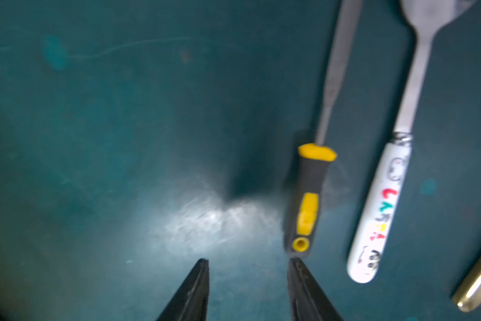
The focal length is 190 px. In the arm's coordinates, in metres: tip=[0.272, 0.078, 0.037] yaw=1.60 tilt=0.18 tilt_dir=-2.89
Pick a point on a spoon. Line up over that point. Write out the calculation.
Spoon: at (428, 13)
Going straight down, the gripper lands at: (242, 235)
Offset right in the image ≈ 0.084 m
Offset up in the image ≈ 0.115 m
Image right, in the arm's axes = (cos(yaw), sin(yaw)) = (cos(1.60), sin(1.60)) = (-0.029, 1.000)
Image up, in the arm's axes = (-sin(yaw), cos(yaw)) = (-1.000, -0.029)
Move = offset right × image right + offset up × image up = 0.084 × (-0.029, 1.000) + 0.115 × (-1.000, -0.029) = (-0.117, 0.081) m
New position = tip + move = (0.272, 0.078) + (-0.117, 0.081) = (0.155, 0.159) m
Distance to move = √((-0.117)² + 0.081²) = 0.142 m
Lined up before moving (within 0.02 m)? 0.142 ≥ 0.02, so no
